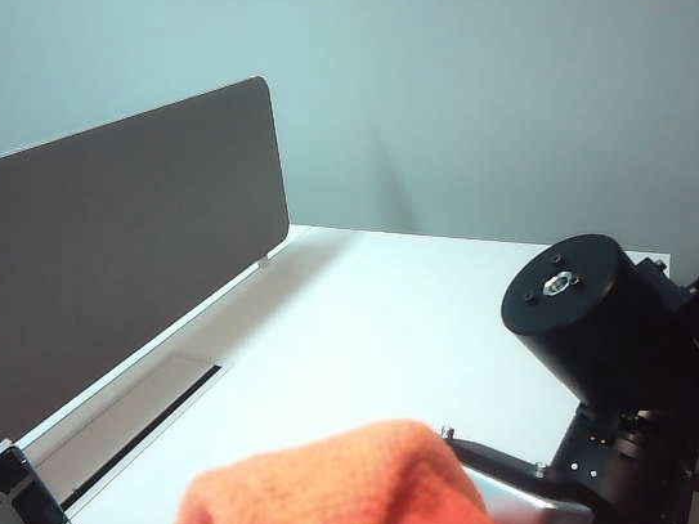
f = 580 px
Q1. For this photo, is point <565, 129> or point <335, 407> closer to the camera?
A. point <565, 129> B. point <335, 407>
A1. B

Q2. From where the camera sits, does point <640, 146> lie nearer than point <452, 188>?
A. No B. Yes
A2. B

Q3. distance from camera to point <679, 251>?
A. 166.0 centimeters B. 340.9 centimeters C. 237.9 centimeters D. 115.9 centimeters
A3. D

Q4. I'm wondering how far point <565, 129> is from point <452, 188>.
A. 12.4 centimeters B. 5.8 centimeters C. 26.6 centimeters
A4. C

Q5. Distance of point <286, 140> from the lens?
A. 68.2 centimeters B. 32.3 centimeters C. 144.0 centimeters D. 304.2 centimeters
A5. C

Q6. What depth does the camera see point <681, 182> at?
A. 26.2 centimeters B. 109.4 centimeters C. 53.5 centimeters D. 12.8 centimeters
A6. B

